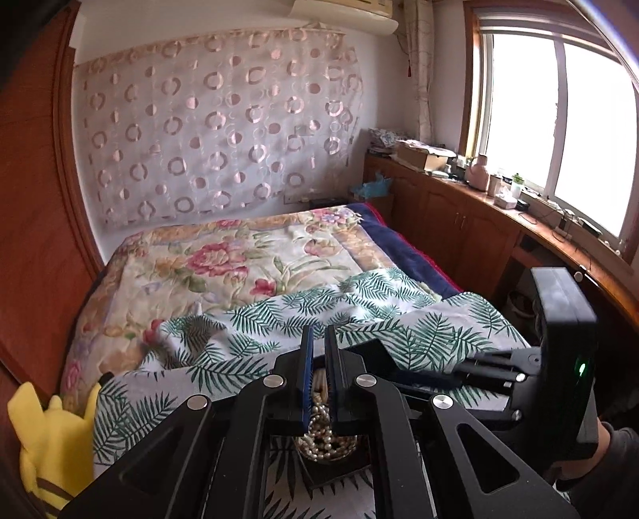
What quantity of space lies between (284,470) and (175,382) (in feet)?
0.585

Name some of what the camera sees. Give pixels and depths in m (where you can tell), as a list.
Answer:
- pearl necklace (324,435)
- floral quilt (224,264): 0.959 m

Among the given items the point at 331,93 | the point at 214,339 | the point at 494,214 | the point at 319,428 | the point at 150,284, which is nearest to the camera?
the point at 319,428

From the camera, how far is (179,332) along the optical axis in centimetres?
60.5

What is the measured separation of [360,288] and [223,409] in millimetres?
773

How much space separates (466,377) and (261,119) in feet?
6.420

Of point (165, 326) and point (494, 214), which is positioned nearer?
point (165, 326)

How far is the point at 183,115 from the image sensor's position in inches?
51.65

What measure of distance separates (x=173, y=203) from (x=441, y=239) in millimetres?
2015

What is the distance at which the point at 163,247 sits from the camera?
1012 millimetres

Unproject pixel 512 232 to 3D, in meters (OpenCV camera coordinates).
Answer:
(1.011, -0.205, 0.981)

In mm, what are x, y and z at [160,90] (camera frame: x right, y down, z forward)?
(-1139, -1301, 1113)

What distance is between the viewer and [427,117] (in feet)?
5.332

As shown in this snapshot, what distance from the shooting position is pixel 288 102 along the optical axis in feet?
5.099

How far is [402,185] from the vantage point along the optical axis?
5.620ft

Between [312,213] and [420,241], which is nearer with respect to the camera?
[312,213]

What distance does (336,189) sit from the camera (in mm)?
2113

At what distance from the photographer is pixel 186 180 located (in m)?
1.604
